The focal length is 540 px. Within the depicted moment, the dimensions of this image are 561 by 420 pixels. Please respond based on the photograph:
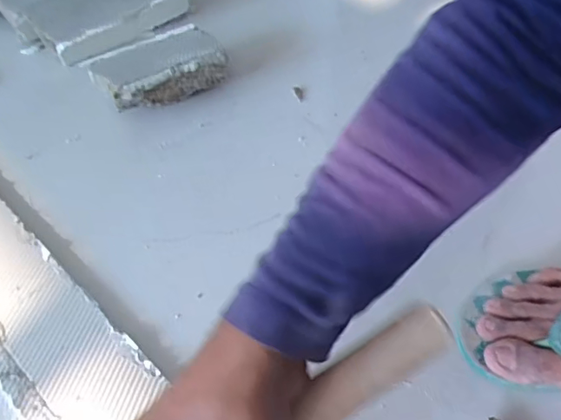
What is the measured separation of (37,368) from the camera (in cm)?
43.3

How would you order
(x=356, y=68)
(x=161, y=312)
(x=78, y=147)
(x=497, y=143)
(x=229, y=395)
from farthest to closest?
(x=356, y=68) > (x=78, y=147) > (x=161, y=312) > (x=497, y=143) > (x=229, y=395)

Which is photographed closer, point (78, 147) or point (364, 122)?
point (364, 122)

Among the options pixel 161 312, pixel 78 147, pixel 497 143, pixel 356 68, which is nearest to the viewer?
pixel 497 143

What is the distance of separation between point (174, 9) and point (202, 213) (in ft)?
1.117

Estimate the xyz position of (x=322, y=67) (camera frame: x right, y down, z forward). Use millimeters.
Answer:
(53, -179, 679)

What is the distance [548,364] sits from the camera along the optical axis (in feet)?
1.307

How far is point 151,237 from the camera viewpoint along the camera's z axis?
0.516 meters

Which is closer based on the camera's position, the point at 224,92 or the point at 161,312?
the point at 161,312

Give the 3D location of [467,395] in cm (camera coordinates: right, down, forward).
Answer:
(14.2, 14.1, 41.0)

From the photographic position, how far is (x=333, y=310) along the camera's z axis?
0.272 meters

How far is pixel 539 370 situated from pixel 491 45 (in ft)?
0.836

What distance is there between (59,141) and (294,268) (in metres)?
0.443

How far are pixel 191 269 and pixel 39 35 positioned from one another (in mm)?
404

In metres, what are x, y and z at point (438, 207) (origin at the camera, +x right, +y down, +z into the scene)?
(0.081, -0.001, 0.278)

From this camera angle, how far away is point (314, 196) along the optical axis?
28.1cm

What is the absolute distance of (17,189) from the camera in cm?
56.2

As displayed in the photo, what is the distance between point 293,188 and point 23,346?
285mm

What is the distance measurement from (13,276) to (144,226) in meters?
0.122

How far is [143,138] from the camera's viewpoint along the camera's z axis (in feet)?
1.962

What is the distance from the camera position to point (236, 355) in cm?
25.8

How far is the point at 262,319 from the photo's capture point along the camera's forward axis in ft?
0.852

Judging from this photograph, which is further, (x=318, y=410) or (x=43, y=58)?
(x=43, y=58)
